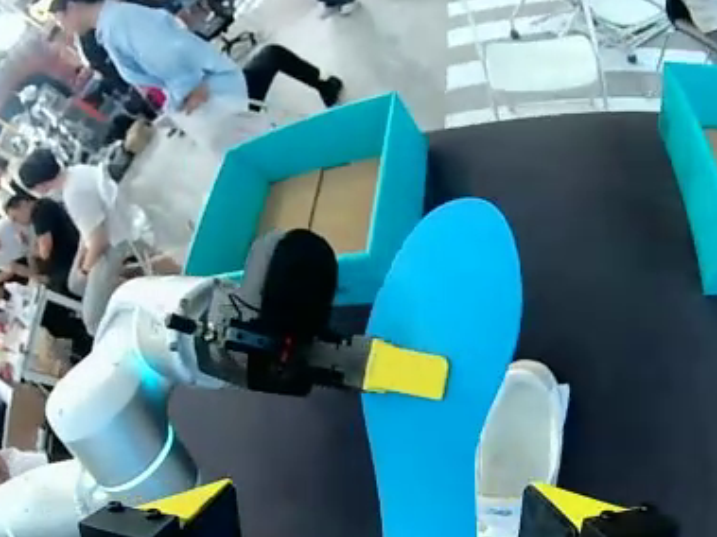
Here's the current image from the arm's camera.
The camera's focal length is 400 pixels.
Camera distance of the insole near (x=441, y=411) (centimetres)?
The distance between the lens and the insole near (x=441, y=411) is 18.8 cm.
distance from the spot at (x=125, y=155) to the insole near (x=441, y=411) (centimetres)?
The estimated distance from the insole near (x=441, y=411) to the spot at (x=125, y=155) is 463.3 cm.
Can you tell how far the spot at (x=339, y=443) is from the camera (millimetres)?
Along the camera's viewing axis, the spot at (x=339, y=443) is 523 mm out.
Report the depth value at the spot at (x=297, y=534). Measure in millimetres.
The range from the camera to the spot at (x=297, y=534) is 487 mm.
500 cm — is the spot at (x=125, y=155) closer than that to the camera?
Yes
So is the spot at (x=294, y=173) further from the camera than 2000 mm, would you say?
No
